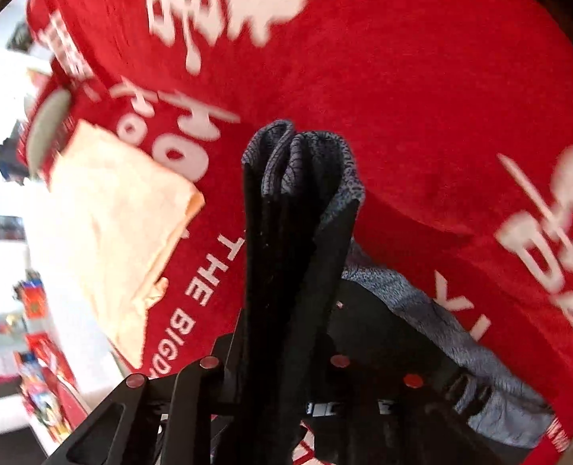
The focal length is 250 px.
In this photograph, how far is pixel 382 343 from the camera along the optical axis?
234mm

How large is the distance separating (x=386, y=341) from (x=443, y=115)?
0.226m

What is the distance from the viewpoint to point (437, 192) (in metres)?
0.167

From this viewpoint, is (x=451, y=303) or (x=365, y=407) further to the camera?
(x=451, y=303)

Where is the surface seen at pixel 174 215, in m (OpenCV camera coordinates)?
(-0.160, -0.027, 0.325)

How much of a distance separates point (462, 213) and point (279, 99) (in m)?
0.188

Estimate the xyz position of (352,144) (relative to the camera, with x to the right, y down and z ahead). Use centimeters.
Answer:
(5.9, -7.8, 20.1)

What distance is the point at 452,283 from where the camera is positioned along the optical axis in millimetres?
232

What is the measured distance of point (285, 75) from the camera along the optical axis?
0.563 ft

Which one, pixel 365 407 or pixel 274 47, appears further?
pixel 274 47

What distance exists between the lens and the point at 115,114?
0.462 metres

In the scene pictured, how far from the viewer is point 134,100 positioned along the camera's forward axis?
1.425ft

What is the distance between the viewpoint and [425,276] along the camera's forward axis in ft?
0.812

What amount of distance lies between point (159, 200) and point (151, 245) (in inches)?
2.80

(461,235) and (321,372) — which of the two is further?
(461,235)

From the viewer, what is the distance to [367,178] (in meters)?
0.231

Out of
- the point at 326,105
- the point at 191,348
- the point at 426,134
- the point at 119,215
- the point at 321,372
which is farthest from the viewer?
the point at 119,215

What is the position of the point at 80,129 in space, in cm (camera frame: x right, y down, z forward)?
(-66.9, -36.6, 53.5)

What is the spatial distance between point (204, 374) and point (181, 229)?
28.5cm

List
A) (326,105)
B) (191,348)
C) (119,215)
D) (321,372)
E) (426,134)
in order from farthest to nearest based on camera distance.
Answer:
(119,215) → (191,348) → (326,105) → (426,134) → (321,372)

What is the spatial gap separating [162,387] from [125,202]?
0.409 metres

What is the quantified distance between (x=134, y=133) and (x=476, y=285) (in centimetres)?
63.8

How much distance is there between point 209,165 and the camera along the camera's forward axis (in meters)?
0.338
